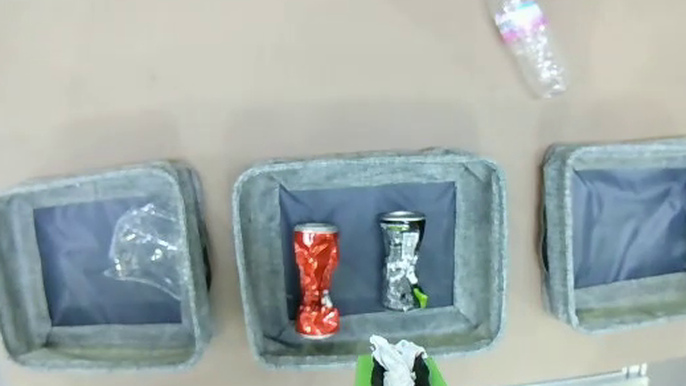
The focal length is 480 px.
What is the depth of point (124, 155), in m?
0.519
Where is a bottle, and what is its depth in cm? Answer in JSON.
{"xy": [514, 9], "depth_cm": 48.2}
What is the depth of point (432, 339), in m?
0.577
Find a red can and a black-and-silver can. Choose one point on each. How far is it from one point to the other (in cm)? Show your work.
Red can: pixel (317, 241), depth: about 51.5 cm
Black-and-silver can: pixel (402, 228), depth: about 51.9 cm
Gap in the image plane: about 9.3 cm
Depth gap = 51.9 - 51.5 = 0.4 cm
Distance = sqrt(gap in the image plane^2 + depth gap^2) = sqrt(9.3^2 + 0.4^2) = 9.3 cm
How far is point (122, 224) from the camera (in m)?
0.497
